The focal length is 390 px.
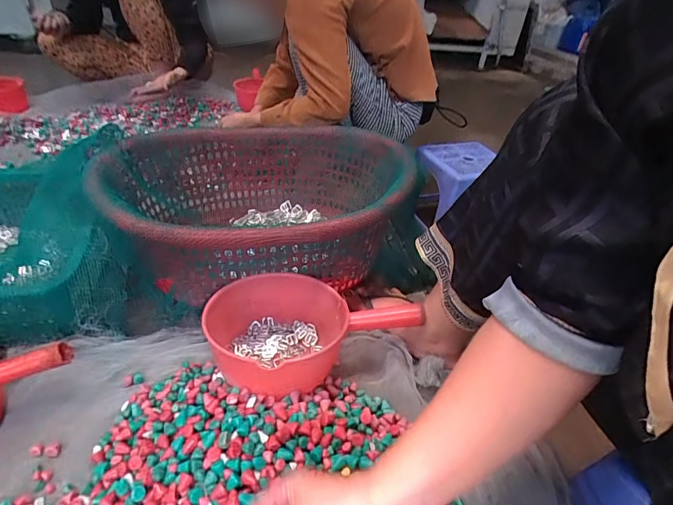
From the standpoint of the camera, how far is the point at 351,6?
2.590 feet

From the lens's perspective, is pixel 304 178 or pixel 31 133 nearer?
pixel 304 178

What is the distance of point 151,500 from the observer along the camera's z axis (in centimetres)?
40.1

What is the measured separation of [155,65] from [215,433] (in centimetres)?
142.6

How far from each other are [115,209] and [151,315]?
172 mm

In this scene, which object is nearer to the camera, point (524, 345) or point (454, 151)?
point (524, 345)

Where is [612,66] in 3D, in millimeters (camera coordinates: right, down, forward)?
(143, -97, 203)

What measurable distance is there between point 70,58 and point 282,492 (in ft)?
4.891

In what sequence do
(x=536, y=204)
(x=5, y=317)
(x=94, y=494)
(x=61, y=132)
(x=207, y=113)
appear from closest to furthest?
(x=536, y=204) < (x=94, y=494) < (x=5, y=317) < (x=61, y=132) < (x=207, y=113)

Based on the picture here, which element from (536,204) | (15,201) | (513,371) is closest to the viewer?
(536,204)

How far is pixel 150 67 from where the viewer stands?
142.7 cm

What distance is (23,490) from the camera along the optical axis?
42.6 cm

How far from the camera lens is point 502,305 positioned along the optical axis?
31.3 centimetres

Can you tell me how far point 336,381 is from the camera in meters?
0.547

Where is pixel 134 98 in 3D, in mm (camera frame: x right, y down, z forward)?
(-657, -501, 1272)

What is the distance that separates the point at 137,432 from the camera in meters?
0.472

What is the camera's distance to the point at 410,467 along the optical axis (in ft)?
0.977

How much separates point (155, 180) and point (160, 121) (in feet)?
2.103

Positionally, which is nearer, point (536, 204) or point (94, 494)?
point (536, 204)

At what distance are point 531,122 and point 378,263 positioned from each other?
1.306 ft

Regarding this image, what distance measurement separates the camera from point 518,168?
335 millimetres

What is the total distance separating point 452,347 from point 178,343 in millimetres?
401

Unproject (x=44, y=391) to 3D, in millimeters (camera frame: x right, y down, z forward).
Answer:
(-378, 181, 506)
